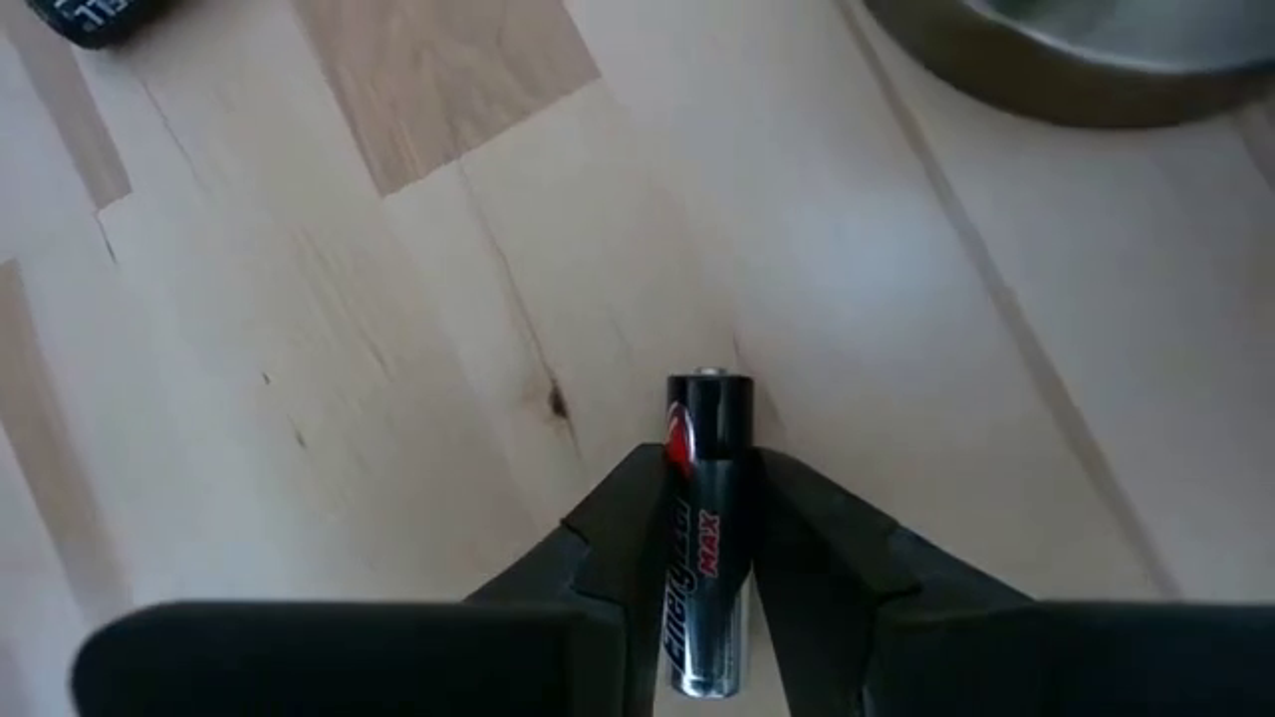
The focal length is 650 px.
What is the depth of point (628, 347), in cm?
9.0
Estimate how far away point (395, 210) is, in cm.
9.1
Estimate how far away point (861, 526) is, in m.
0.073
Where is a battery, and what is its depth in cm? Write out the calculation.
Location: (710, 475)
Endpoints: (673, 533), (754, 534)
Span in the image = sqrt((754 - 673)^2 + (534 - 533)^2) = 81 px
Actual span ≈ 1.1 cm
Depth = focal length * actual span / span in the image = 650 * 1.1 / 81 = 8.8 cm
